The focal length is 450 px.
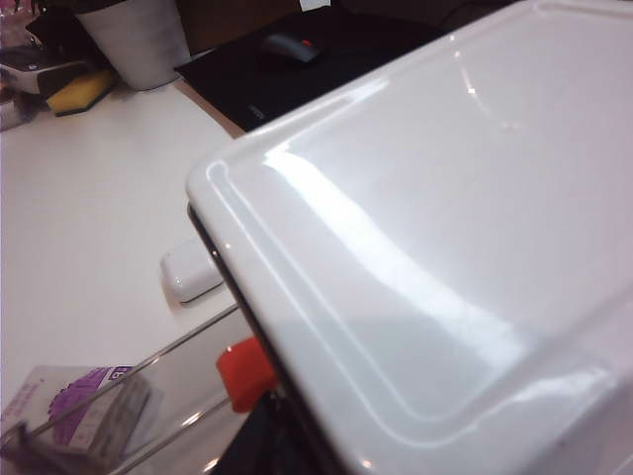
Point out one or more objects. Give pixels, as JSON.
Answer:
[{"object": "drawer", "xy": [445, 218]}]

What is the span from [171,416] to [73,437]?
0.170 ft

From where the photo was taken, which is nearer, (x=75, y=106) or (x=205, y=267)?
(x=205, y=267)

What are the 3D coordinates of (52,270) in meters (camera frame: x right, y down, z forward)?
(-0.250, 0.032, 0.421)

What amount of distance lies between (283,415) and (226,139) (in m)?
0.488

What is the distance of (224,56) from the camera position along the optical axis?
707 mm

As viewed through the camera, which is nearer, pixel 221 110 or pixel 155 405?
pixel 155 405

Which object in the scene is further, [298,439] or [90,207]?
[90,207]

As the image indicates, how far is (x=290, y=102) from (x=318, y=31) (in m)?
0.224

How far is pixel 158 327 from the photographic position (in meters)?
0.329

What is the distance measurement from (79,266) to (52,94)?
55.5cm

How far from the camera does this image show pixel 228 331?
0.309m

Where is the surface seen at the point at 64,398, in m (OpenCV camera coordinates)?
(-0.148, 0.094, 0.260)

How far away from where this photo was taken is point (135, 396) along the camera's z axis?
0.886ft

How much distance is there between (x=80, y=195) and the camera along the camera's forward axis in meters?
0.527

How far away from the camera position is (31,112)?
2.690ft

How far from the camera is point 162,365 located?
30.1cm

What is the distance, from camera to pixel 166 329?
326mm
